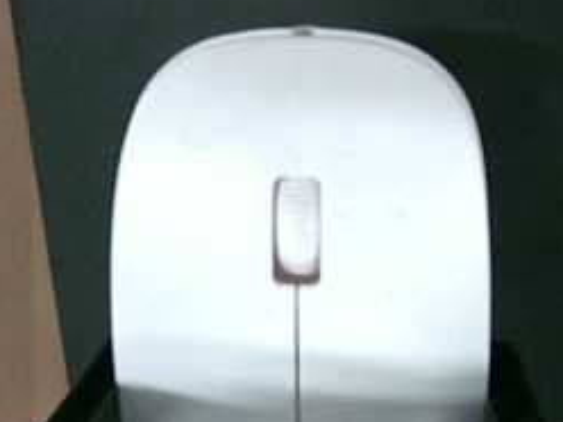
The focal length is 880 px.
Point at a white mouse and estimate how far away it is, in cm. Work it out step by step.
Pixel: (298, 241)
Edge pixels: (112, 322), (489, 322)
Size in the image = 489 - 112 = 377 px
Physical size ≈ 5.6 cm
Distance = focal length × physical size / size in the image = 880 × 5.6 / 377 = 13.1 cm
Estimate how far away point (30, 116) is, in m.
0.197
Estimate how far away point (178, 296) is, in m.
0.129
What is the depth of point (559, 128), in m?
0.177
